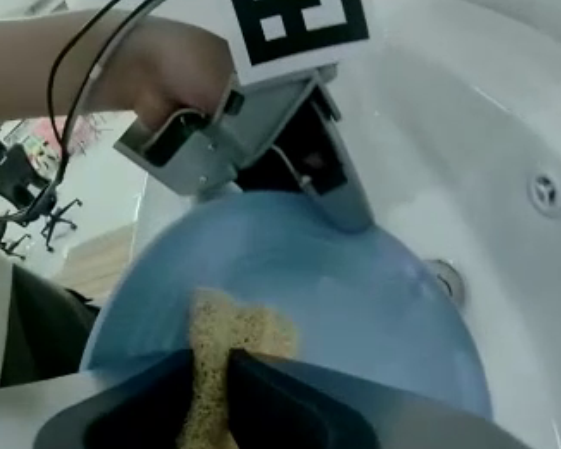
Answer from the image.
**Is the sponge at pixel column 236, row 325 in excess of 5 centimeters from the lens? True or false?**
true

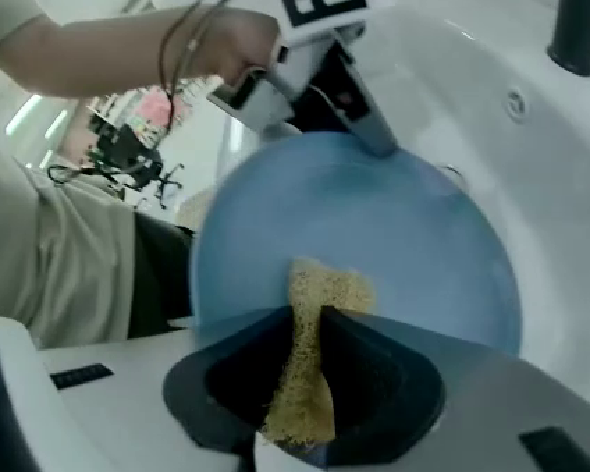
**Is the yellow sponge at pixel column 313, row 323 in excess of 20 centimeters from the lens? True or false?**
false

